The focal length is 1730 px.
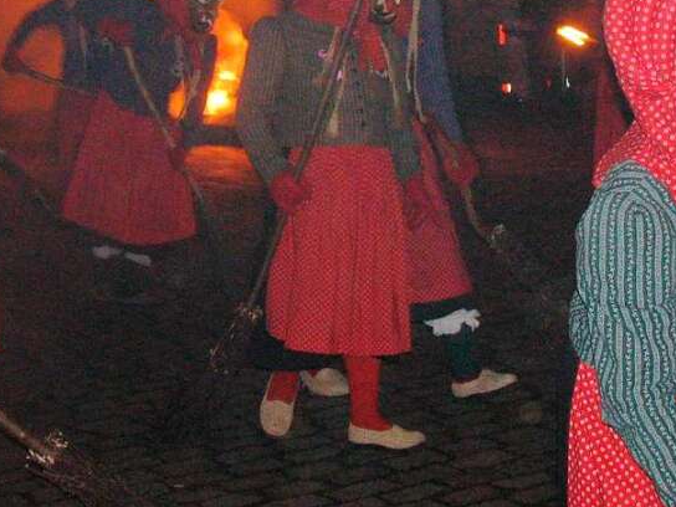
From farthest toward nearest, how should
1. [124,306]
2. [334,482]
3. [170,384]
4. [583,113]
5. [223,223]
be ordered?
[583,113], [223,223], [124,306], [170,384], [334,482]

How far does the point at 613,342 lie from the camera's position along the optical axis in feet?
8.85

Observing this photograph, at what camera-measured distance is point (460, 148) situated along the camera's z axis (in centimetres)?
663

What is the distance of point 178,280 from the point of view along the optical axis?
9.56 m

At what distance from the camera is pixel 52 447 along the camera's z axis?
4552 mm

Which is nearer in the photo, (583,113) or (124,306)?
(124,306)

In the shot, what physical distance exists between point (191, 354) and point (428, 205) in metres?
2.11

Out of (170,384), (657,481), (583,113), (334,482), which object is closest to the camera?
(657,481)

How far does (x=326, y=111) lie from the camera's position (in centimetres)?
599

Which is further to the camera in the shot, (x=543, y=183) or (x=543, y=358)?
(x=543, y=183)

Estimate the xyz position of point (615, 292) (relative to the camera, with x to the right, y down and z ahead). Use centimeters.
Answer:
(43, 6, 272)

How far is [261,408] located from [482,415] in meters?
0.85

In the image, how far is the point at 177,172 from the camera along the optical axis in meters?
9.25

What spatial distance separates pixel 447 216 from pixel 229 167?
896cm

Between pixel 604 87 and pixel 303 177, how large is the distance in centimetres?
161

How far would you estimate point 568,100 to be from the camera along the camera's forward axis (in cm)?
2016

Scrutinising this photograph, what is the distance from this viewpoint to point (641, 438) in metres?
2.66

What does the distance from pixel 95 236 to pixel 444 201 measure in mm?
3524

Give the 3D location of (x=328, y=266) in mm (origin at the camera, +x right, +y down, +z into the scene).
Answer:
(-33, 45, 6049)

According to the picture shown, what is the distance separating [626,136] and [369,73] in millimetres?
3024

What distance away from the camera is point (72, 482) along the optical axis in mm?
4566

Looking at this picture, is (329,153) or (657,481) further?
(329,153)

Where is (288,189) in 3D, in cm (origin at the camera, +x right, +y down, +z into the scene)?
(-17, -22, 591)
